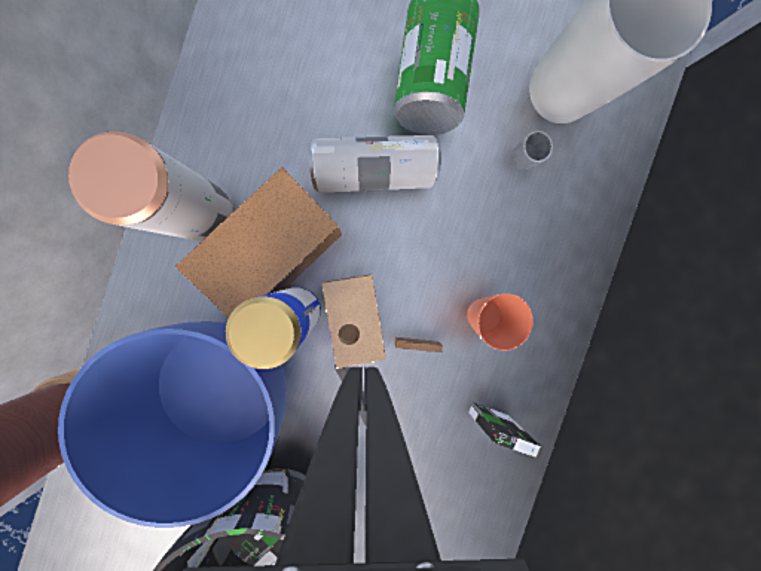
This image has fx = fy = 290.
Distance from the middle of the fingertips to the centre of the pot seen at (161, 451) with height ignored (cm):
17.4
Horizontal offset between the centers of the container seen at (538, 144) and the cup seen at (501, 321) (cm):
20.1
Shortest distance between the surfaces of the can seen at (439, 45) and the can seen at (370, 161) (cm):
1.3
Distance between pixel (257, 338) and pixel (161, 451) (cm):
21.6
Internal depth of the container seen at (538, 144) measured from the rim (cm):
2.4
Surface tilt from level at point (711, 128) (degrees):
90
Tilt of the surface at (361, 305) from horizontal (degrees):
0
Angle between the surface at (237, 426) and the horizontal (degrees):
0
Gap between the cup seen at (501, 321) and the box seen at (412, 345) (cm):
4.0
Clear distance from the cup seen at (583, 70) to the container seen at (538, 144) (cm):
3.2
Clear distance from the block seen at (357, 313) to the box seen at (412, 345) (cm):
1.5
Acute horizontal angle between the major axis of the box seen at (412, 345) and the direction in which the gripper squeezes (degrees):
5
